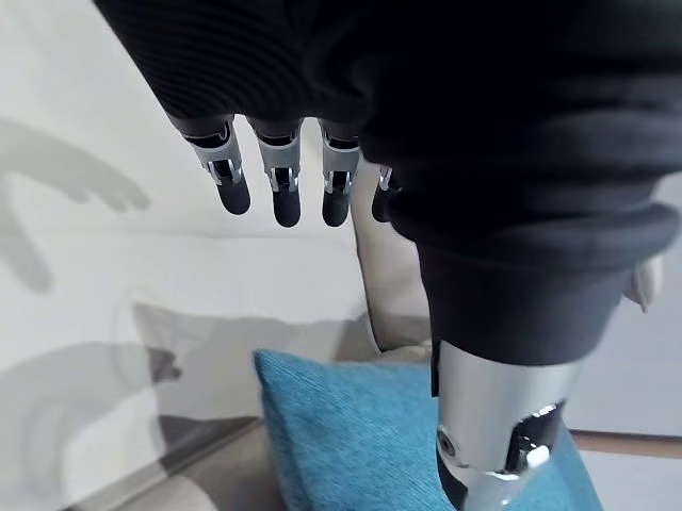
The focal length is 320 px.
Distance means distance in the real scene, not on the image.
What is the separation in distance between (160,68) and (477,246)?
0.079m

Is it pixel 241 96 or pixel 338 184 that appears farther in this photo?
pixel 338 184

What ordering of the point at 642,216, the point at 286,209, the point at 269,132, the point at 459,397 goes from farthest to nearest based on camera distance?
the point at 286,209, the point at 269,132, the point at 459,397, the point at 642,216

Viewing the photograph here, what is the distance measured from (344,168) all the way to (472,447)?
11.8 cm

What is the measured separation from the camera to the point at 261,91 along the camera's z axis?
0.076 meters

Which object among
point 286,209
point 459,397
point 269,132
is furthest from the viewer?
point 286,209

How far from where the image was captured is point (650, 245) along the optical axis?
0.053 m

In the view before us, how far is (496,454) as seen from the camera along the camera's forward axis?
0.251ft

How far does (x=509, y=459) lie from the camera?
0.251ft

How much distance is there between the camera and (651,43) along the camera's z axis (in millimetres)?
39

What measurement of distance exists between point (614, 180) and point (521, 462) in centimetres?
6.6

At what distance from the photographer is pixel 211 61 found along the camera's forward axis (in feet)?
0.225

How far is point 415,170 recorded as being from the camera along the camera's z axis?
5.9cm

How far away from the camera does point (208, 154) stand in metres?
0.132

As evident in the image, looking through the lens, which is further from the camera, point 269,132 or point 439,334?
point 269,132

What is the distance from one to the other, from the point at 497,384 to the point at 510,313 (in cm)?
1.8

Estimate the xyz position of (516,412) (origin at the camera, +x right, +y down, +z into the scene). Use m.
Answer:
(0.036, 0.032, 0.070)

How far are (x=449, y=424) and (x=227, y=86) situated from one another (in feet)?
0.319

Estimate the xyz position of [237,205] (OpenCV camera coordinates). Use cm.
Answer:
(-5.8, -3.0, 16.7)

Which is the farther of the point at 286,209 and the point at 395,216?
the point at 286,209

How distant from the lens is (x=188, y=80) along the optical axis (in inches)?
2.97

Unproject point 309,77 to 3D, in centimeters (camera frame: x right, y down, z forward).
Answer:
(-0.8, -3.9, 6.8)
